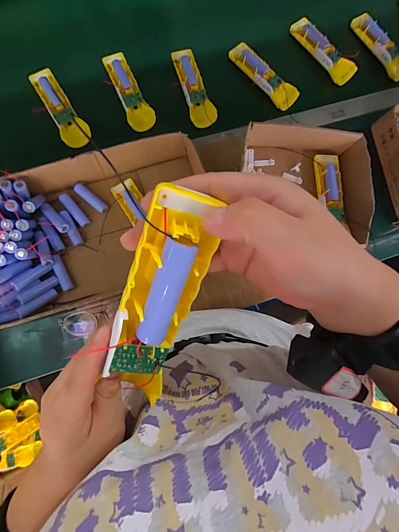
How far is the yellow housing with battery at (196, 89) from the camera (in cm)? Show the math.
Edge pixels: (183, 49), (207, 127)
True size ≈ 16.0 cm
Size in the image = √((207 - 183)² + (127 - 49)²) = 82 px
Focal length ≈ 290 px
Distance = focal length × true size / size in the image = 290 × 16.0 / 82 = 56.6 cm
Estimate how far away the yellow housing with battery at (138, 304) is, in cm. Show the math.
Edge pixels: (195, 190), (135, 385)
True size ≈ 12.2 cm
Size in the image = √((195 - 135)² + (385 - 190)²) = 204 px
Distance = focal length × true size / size in the image = 290 × 12.2 / 204 = 17.3 cm
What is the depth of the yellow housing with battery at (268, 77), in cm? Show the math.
Edge pixels: (235, 46), (293, 104)
True size ≈ 16.7 cm
Size in the image = √((293 - 235)² + (104 - 46)²) = 82 px
Distance = focal length × true size / size in the image = 290 × 16.7 / 82 = 59.1 cm
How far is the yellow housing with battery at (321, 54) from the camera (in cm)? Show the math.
Edge pixels: (296, 21), (350, 80)
True size ≈ 16.8 cm
Size in the image = √((350 - 296)² + (80 - 21)²) = 80 px
Distance = focal length × true size / size in the image = 290 × 16.8 / 80 = 60.9 cm
